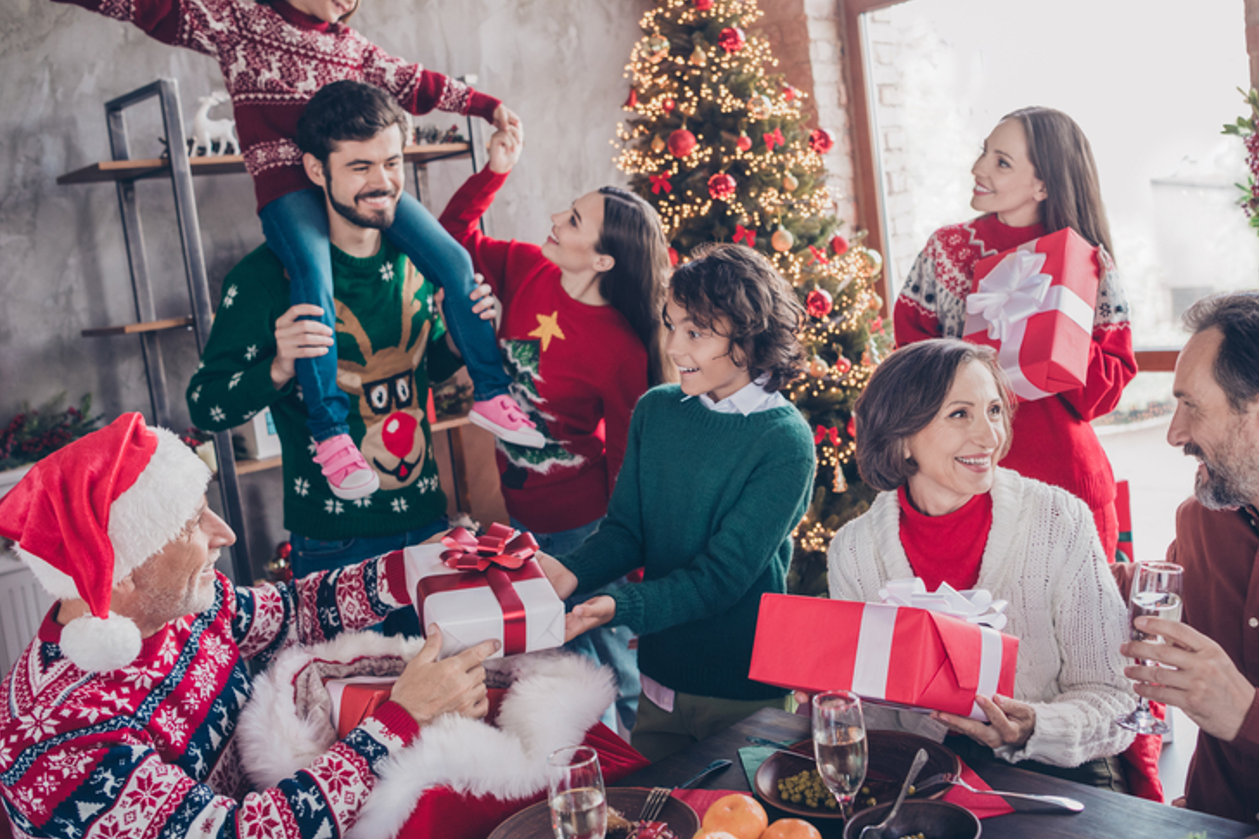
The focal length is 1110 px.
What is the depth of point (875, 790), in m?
1.487
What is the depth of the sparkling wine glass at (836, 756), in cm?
128.0
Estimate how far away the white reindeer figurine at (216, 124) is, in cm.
341.4
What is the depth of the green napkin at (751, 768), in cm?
157.0
